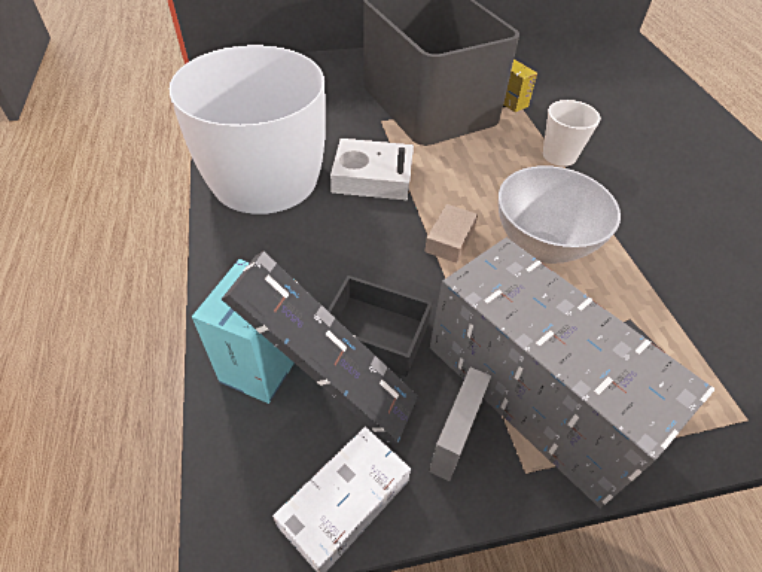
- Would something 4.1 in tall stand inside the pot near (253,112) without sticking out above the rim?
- yes
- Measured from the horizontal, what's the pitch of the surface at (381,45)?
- approx. 90°
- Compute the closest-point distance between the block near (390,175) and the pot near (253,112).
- approx. 0.7 in
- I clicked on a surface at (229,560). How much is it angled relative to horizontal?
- approx. 0°
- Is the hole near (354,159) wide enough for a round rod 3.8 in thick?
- no
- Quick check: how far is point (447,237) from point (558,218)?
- approx. 6.5 in
